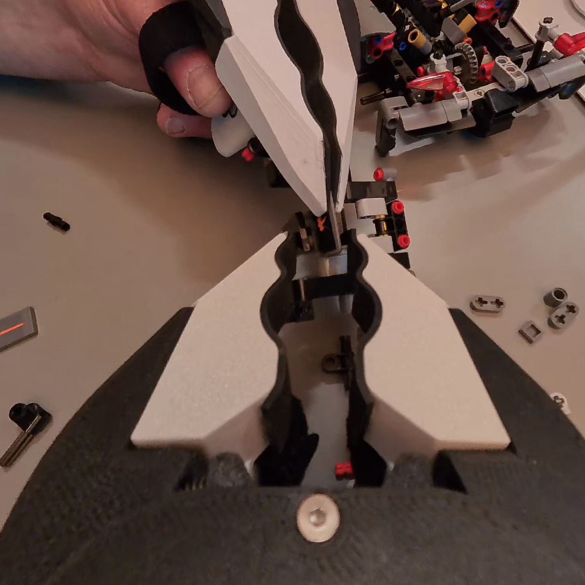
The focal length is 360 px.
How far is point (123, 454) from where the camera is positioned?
65 mm

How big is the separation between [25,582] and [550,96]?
292 mm

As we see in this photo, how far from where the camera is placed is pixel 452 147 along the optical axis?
8.14 inches

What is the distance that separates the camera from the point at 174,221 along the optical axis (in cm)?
21.2

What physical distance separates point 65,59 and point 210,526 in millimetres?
277

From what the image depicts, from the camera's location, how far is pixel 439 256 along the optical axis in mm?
182

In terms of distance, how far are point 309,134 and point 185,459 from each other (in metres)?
0.10

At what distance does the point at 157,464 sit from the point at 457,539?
0.05 meters

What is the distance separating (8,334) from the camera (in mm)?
195

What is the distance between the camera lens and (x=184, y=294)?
19.4 cm

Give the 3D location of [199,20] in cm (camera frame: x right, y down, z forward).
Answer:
(-3.2, -9.6, 12.3)

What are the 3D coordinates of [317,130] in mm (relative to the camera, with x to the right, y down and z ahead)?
(10, -58, 122)

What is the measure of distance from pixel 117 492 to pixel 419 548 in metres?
0.04

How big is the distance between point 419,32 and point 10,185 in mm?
269

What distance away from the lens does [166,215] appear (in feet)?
0.70

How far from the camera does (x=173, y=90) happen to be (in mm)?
166

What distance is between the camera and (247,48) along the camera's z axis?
0.380 feet

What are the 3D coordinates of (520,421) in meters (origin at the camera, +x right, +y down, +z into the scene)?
(0.043, 0.023, 0.065)
